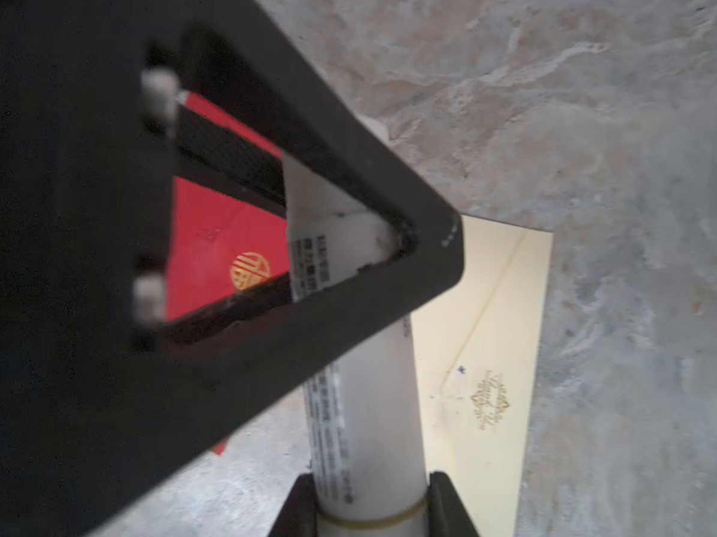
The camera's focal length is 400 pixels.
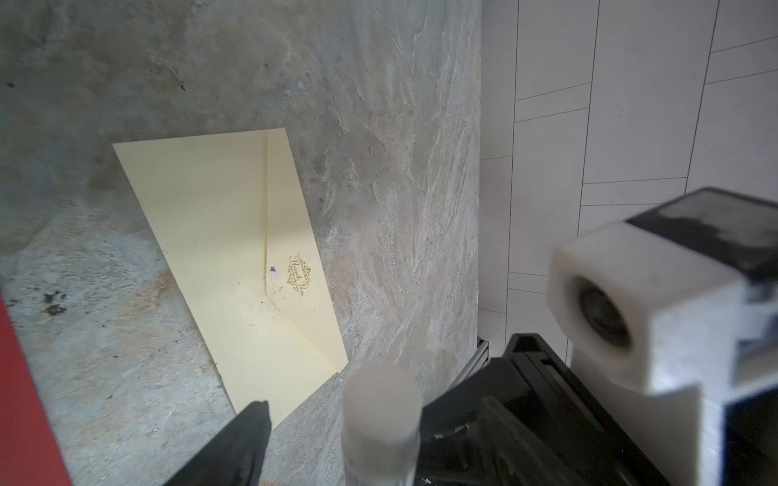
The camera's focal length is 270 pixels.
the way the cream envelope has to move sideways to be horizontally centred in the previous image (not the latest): left.
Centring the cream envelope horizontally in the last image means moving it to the right.
